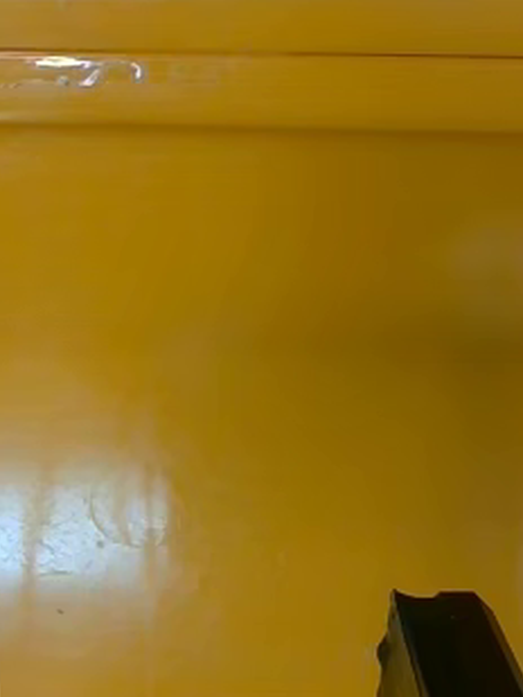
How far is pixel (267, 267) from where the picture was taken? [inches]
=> 10.2 inches
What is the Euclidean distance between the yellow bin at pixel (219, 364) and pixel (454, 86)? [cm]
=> 12.3 centimetres
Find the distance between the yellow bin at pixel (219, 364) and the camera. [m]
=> 0.272 metres
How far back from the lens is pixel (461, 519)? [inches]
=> 11.9 inches
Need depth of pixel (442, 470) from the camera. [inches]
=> 11.5 inches
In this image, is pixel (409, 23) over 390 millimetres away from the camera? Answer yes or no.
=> no
